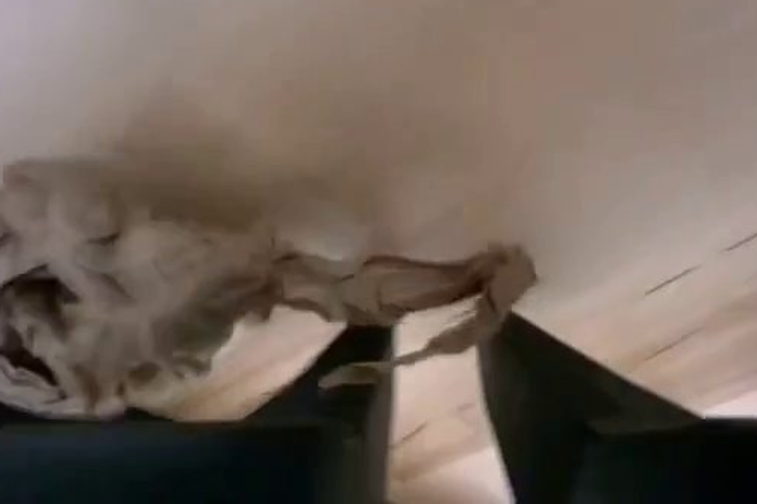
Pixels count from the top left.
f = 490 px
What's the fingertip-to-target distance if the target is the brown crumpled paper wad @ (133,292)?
0.063 metres
